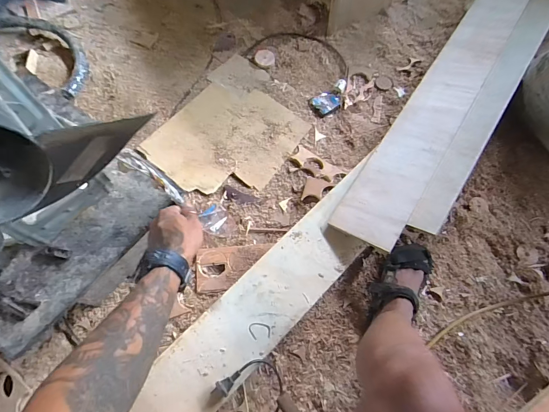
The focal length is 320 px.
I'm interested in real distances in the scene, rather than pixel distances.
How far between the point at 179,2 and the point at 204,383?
4.463ft

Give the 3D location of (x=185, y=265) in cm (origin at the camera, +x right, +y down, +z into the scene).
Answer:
(-11.5, 8.0, 43.6)

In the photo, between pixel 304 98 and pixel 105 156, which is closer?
pixel 105 156

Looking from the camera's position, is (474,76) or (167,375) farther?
(474,76)

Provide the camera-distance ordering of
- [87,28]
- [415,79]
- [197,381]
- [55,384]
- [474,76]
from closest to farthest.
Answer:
[55,384], [197,381], [474,76], [415,79], [87,28]

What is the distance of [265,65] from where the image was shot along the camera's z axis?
1.107 m

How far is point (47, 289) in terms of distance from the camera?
1.595 feet

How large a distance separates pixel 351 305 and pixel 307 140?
49.6 cm

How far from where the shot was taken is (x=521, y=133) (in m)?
0.939

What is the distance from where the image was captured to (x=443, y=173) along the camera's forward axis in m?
0.790

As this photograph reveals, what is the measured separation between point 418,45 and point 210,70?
0.751 metres

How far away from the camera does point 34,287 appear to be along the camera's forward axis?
0.488 meters

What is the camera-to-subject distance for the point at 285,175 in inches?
36.00

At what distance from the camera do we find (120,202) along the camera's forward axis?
21.41 inches

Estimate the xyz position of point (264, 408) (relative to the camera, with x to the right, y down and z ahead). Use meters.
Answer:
(-0.019, 0.437, 0.689)

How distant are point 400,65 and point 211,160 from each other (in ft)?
2.408

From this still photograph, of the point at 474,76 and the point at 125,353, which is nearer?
the point at 125,353

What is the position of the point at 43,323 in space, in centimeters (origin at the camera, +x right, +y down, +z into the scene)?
(-31.6, 16.3, 46.9)

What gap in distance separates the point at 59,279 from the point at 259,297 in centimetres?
38.3

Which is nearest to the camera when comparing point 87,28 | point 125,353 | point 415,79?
point 125,353

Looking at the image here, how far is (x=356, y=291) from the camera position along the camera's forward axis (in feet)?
2.486

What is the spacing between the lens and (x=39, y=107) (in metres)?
0.387

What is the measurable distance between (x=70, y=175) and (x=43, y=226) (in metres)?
0.141
